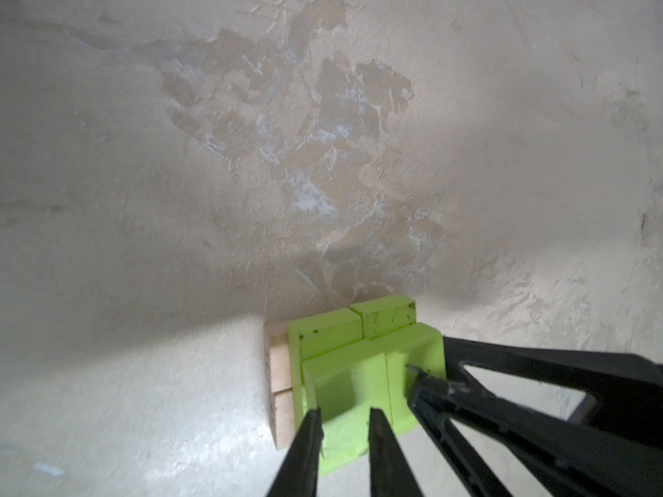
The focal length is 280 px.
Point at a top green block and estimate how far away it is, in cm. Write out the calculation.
Position in the image: (348, 383)
Opposite edges: (340, 348), (359, 455)
Span in the image = √((359 - 340)² + (455 - 348)²) = 109 px
Actual span ≈ 4.2 cm
Distance from the camera = focal length × actual span / span in the image = 280 × 4.2 / 109 = 10.8 cm
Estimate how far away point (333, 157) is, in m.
0.146
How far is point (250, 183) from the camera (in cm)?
12.8
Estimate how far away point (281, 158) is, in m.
0.134
